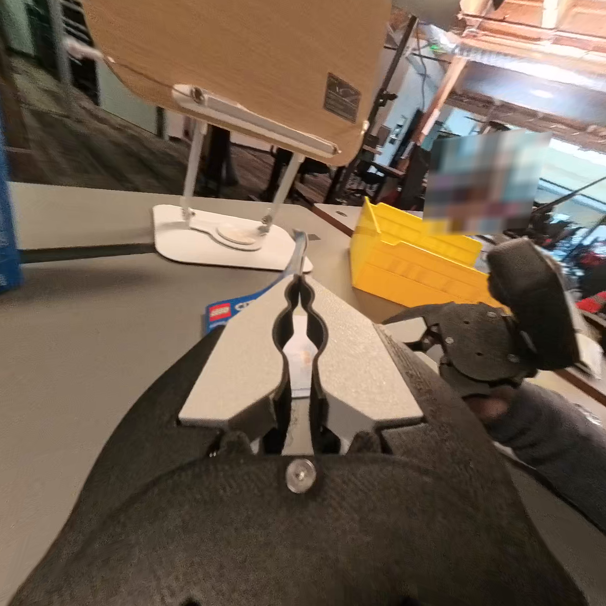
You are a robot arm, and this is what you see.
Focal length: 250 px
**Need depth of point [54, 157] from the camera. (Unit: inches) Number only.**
73.9

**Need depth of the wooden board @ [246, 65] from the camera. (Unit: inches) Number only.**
10.6

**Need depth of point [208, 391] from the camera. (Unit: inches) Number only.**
2.8

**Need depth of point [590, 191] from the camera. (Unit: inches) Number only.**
171.4

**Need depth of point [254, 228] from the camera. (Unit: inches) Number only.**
17.9

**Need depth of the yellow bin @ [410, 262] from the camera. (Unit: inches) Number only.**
14.9

